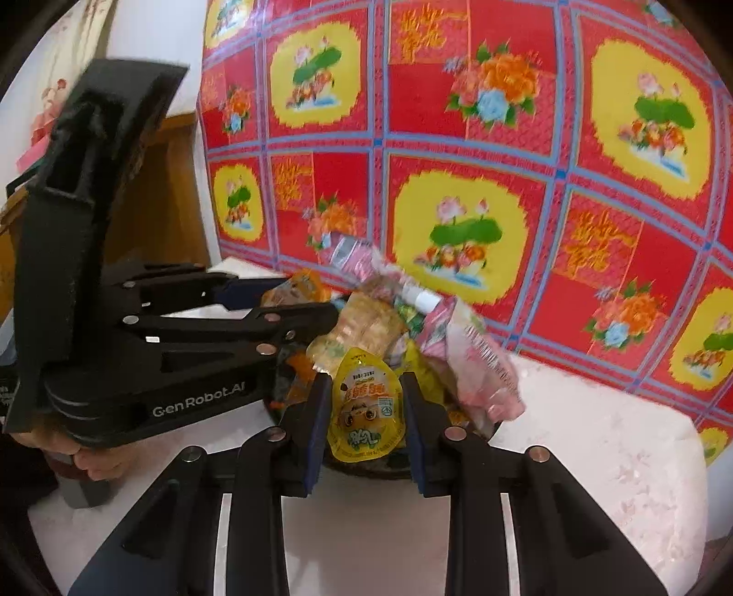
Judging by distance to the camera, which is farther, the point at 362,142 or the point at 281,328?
the point at 362,142

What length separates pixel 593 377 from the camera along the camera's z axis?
195 mm

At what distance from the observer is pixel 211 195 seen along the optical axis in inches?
14.19

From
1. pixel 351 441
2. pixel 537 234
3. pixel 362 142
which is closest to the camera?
pixel 351 441

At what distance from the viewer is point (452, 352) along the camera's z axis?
123 millimetres

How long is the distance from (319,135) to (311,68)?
0.238ft

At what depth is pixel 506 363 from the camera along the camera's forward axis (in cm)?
13.1

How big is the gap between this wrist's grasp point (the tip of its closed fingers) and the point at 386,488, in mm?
64

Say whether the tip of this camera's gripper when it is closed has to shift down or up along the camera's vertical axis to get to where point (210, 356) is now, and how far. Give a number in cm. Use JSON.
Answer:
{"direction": "up", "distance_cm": 2.0}

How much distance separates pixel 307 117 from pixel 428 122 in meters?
0.121

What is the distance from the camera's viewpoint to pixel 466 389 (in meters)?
0.121

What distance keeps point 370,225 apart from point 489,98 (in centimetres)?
15.5

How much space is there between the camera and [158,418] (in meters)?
0.059

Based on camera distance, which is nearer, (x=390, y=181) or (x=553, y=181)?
(x=553, y=181)

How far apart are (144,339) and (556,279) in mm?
255

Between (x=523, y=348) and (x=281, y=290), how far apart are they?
0.690 feet

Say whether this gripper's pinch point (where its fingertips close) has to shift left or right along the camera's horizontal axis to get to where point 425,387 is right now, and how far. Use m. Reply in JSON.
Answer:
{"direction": "right", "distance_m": 0.029}

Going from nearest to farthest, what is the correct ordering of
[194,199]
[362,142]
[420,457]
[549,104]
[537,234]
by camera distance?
[420,457] → [549,104] → [537,234] → [362,142] → [194,199]

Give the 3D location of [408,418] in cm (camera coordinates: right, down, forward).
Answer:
(1.5, 3.9, 9.4)

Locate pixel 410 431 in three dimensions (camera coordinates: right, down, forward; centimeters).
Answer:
(1.5, 4.2, 8.9)

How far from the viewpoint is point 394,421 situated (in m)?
0.099

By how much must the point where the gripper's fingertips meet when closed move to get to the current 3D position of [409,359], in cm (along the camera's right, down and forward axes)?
(2.3, -0.7, 3.1)

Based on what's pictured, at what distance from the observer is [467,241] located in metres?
0.213

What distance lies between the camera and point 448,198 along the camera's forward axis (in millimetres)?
203

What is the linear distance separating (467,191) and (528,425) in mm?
177

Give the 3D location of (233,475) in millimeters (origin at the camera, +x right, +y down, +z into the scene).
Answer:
(-38, 48, 63)

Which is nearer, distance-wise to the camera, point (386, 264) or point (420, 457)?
point (420, 457)
